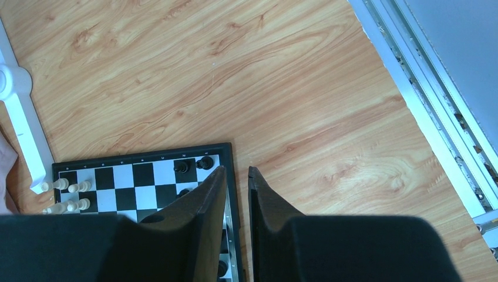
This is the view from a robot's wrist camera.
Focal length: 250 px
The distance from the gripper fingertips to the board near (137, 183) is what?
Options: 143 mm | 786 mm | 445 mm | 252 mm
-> 252 mm
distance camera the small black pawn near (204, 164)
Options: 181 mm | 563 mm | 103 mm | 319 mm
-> 319 mm
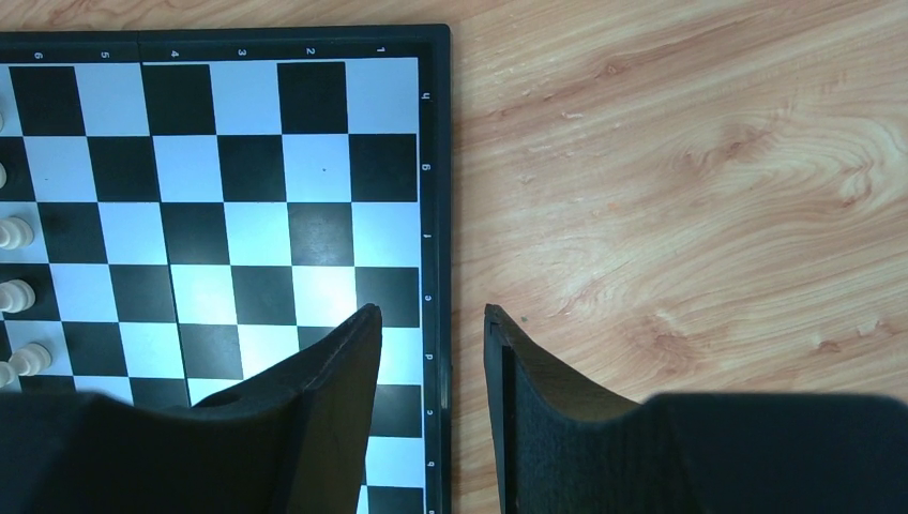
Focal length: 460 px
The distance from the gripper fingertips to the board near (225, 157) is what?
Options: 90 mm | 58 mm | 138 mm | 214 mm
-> 138 mm
